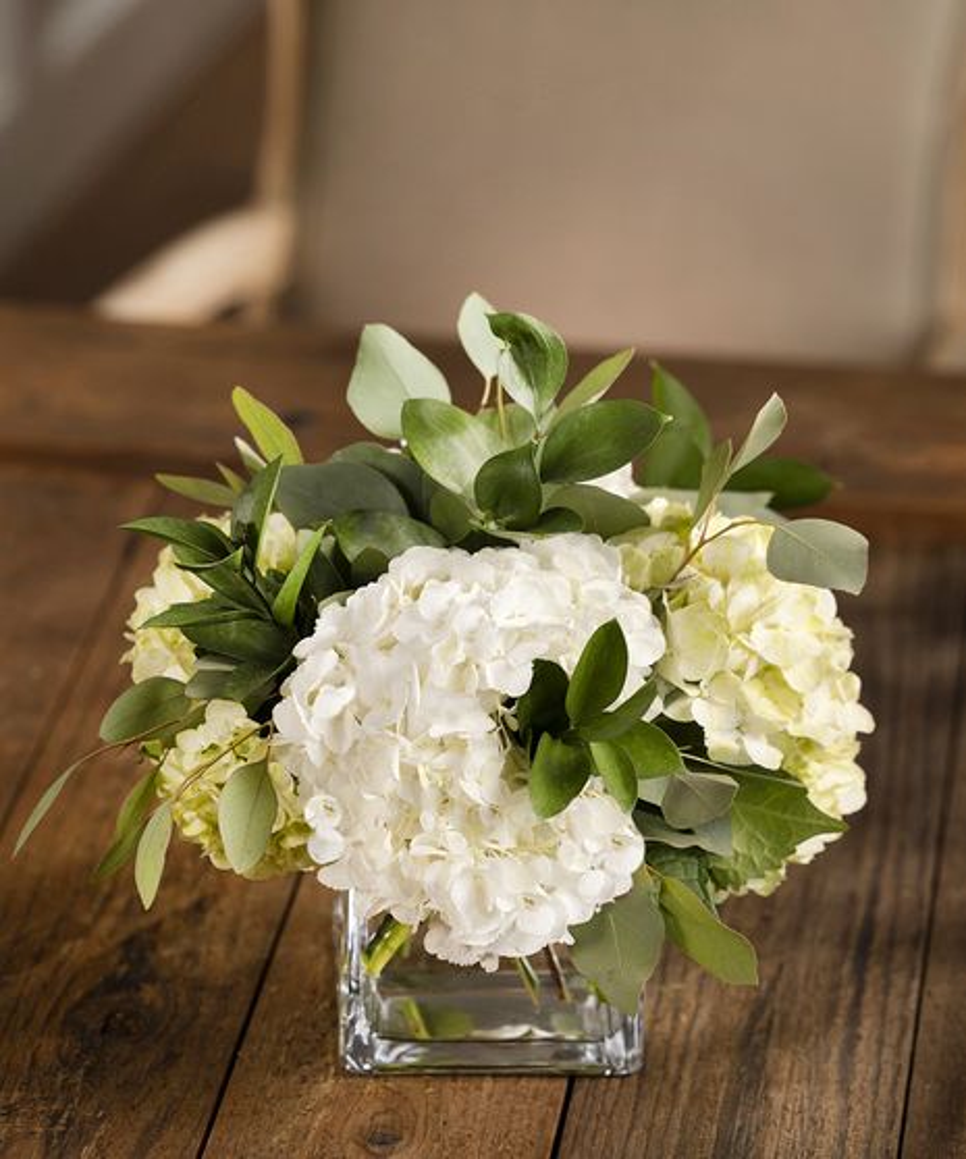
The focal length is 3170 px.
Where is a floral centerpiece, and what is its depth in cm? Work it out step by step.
Position in the image: (495, 694)
Opposite edges: (102, 725), (844, 669)
Span in pixels = √((844 - 102)² + (725 - 669)²) = 744 px
Physical span ≈ 29.2 cm
Distance from the camera = focal length × physical span / span in pixels = 3170 × 29.2 / 744 = 124.4 cm
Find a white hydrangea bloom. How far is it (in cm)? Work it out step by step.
Position in the image: (449, 744)
Opposite edges: (449, 956), (466, 553)
Span in pixels = √((466 - 449)² + (956 - 553)²) = 403 px
Physical span ≈ 15.2 cm
Distance from the camera = focal length × physical span / span in pixels = 3170 × 15.2 / 403 = 119.6 cm
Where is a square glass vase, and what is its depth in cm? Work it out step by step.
Position in the image: (474, 1014)
Opposite edges: (341, 989), (640, 1043)
Span in pixels = √((640 - 341)² + (1043 - 989)²) = 304 px
Physical span ≈ 13.0 cm
Distance from the camera = focal length × physical span / span in pixels = 3170 × 13.0 / 304 = 135.6 cm
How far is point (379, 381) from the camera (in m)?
1.294
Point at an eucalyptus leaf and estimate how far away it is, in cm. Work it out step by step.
Position in the image: (622, 946)
Opposite edges: (607, 1000), (642, 873)
Span in pixels = √((642 - 607)² + (1000 - 873)²) = 132 px
Physical span ≈ 5.3 cm
Distance from the camera = focal length × physical span / span in pixels = 3170 × 5.3 / 132 = 127.3 cm
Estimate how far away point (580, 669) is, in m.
1.184
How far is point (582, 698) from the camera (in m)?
1.187
